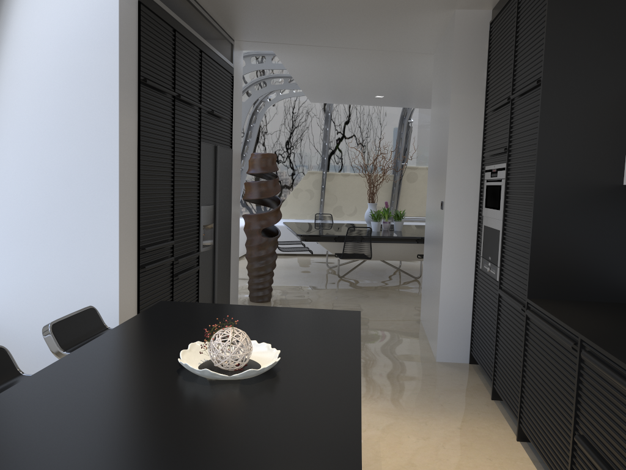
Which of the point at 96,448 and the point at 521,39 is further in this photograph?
the point at 521,39

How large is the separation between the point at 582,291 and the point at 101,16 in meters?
3.16

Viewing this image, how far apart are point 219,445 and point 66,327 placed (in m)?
1.39

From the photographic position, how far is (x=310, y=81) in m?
7.60

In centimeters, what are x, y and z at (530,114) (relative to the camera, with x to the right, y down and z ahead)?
(129, -72, 322)

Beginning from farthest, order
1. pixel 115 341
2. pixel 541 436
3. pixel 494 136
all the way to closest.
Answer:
1. pixel 494 136
2. pixel 541 436
3. pixel 115 341

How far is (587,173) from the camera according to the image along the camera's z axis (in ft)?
9.92

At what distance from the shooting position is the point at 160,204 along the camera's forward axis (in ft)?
12.5

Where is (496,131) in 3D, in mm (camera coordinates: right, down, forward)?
(1353, -759, 3994)

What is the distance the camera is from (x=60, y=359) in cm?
181

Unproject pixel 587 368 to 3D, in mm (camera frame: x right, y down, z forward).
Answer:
(1159, 565, 2291)

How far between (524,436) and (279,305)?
149 inches

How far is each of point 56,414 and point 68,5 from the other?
2.59 metres

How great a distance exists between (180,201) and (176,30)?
125cm

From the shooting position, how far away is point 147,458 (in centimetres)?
119

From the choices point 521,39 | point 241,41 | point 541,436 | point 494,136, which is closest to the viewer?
point 541,436

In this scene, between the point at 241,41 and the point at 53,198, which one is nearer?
the point at 53,198

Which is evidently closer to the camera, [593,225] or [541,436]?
[541,436]

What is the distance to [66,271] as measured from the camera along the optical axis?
10.7ft

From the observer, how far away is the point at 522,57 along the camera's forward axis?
340cm

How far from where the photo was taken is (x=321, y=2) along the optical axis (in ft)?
14.1

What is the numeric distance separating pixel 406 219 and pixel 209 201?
7.42 m

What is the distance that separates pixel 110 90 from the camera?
3.14 meters
